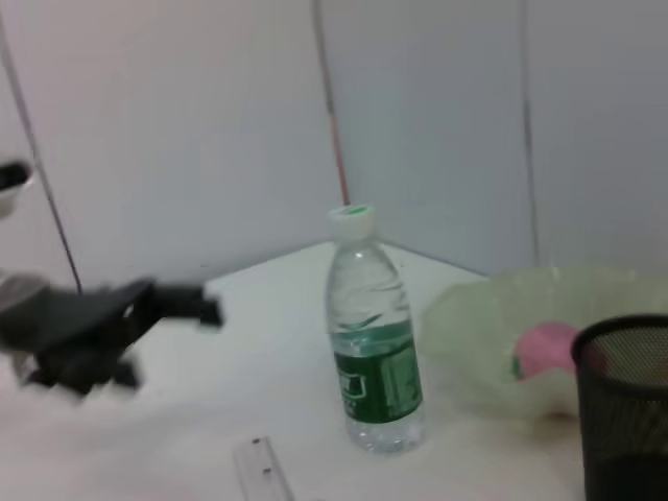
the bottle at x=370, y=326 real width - 5.7 cm
